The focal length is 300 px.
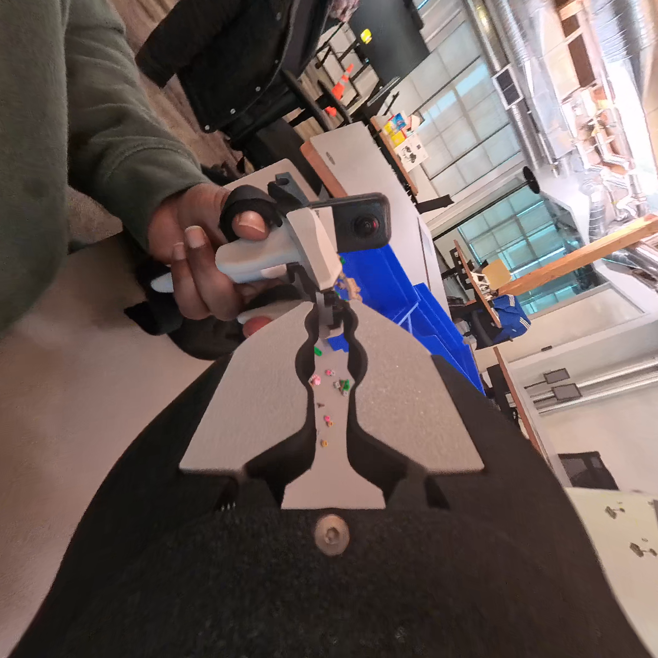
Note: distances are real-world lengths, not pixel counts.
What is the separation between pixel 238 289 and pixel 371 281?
0.531 metres

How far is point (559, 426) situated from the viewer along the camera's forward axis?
450.1cm

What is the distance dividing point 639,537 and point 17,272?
2.095ft

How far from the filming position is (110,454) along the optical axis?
0.206 meters

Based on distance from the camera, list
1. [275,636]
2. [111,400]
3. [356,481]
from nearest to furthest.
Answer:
[275,636]
[111,400]
[356,481]

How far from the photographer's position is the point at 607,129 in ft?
14.083

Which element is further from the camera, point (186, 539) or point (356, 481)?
point (356, 481)

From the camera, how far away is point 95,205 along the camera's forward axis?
0.351m

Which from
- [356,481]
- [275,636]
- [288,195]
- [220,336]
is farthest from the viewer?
[356,481]

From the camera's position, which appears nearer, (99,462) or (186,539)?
(186,539)

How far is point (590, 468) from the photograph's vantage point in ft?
7.364

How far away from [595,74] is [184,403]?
19.717ft

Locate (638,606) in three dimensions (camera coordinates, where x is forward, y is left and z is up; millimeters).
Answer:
(300, -310, -277)

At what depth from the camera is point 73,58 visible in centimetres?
22.5

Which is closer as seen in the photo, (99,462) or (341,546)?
(341,546)

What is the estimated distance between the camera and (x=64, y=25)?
0.626 feet

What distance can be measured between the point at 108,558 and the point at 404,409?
0.064 metres

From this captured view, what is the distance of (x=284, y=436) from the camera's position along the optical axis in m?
0.070

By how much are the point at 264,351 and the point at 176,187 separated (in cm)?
18.2

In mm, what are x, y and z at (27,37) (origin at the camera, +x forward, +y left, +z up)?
(139, 141, 136)

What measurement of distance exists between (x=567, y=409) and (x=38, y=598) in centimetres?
595.2

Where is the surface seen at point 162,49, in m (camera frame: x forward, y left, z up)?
(0.915, 0.512, 0.861)

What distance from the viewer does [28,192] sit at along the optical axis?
0.165m
